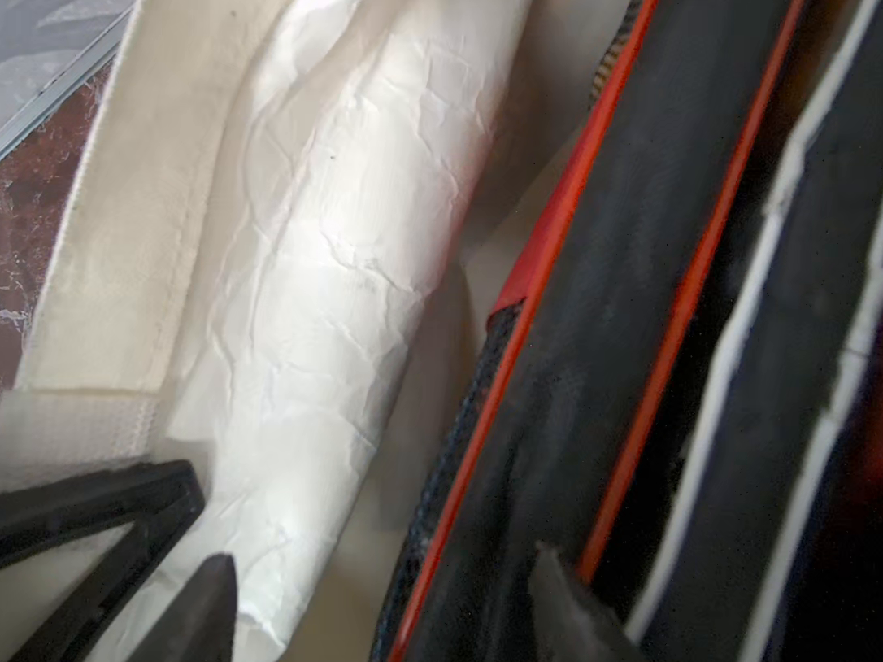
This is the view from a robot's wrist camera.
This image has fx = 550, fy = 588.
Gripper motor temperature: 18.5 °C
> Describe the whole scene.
A wrinkled white item and a cream fabric strap run diagonally across the left side of the view. To the right are black items that look like fabric cases, some trimmed in red-orange and others in white. Dark gripper parts reach in from the bottom, and a patch of worn brownish-red surface shows at the far left.
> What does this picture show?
A close-up of a crinkled white bag or cover beside black fabric items edged with red-orange and white piping, with dark gripper parts at the bottom.
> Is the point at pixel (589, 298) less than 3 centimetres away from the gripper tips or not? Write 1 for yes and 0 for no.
0
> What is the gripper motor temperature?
18.5 °C
